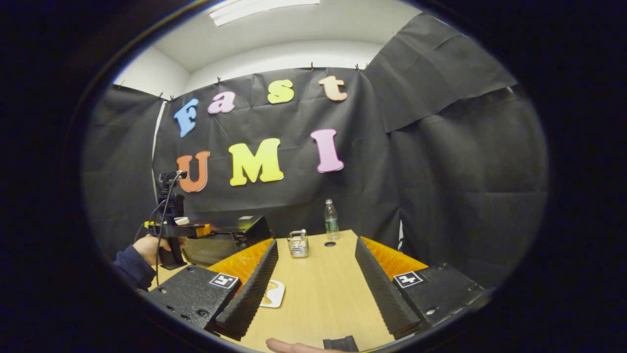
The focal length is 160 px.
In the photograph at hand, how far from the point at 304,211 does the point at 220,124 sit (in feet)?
3.041

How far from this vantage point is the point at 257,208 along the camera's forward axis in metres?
0.910

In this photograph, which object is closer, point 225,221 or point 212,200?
point 225,221

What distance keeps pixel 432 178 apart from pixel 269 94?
1.272m

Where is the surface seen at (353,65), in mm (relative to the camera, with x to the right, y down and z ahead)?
(372, -1259, 1118)

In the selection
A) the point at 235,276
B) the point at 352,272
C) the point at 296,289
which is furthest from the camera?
the point at 352,272

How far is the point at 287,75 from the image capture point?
3.440 feet

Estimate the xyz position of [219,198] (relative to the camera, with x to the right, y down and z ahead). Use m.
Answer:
(-0.632, 0.142, 0.890)

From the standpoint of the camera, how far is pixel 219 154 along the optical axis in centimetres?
92.1

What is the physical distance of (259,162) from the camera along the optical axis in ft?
3.126

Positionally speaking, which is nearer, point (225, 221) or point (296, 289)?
point (296, 289)

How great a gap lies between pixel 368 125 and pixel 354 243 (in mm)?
863

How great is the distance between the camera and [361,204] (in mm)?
951

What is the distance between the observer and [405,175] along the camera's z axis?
863 mm

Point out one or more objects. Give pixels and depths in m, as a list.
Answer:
- small metal rack [298,243]: 0.585 m

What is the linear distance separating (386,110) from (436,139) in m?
0.488

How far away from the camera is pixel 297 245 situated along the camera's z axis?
58.2 centimetres

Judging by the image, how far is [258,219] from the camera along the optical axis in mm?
561
